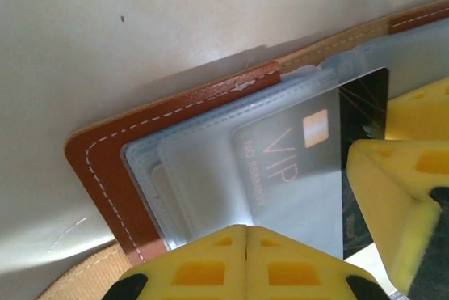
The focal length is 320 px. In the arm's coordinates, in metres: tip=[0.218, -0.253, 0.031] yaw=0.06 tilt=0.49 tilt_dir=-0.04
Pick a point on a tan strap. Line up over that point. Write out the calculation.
Tan strap: pixel (64, 289)
Going straight down, the gripper lands at: (236, 225)
Error right in the picture ≈ -0.051 m
Error up in the picture ≈ -0.012 m
Picture right, in the arm's axes = (cos(yaw), sin(yaw)) = (cos(0.06), sin(0.06)) = (0.998, 0.060)
Picture up, in the arm's axes = (-sin(yaw), cos(yaw)) = (-0.060, 0.998)
Move = error right × picture right + error up × picture up = -0.051 × (0.998, 0.060) + (-0.012) × (-0.060, 0.998) = (-0.050, -0.015) m
Target = tip + move = (0.218, -0.253) + (-0.050, -0.015) = (0.168, -0.268) m
Length of the move = √((-0.050)² + (-0.015)²) = 0.052 m
Lined up before the move (within 0.02 m)? 0.052 ≥ 0.02, so no
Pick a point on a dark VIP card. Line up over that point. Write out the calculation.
Dark VIP card: pixel (314, 163)
Going straight down, the gripper lands at: (236, 225)
Error right in the picture ≈ 0.028 m
Error up in the picture ≈ 0.015 m
Picture right, in the arm's axes = (cos(yaw), sin(yaw)) = (cos(0.06), sin(0.06)) = (0.998, 0.060)
Picture up, in the arm's axes = (-sin(yaw), cos(yaw)) = (-0.060, 0.998)
Move = error right × picture right + error up × picture up = 0.028 × (0.998, 0.060) + 0.015 × (-0.060, 0.998) = (0.027, 0.017) m
Target = tip + move = (0.218, -0.253) + (0.027, 0.017) = (0.245, -0.236) m
Length of the move = √(0.027² + 0.017²) = 0.032 m
Lined up before the move (within 0.02 m)? 0.032 ≥ 0.02, so no
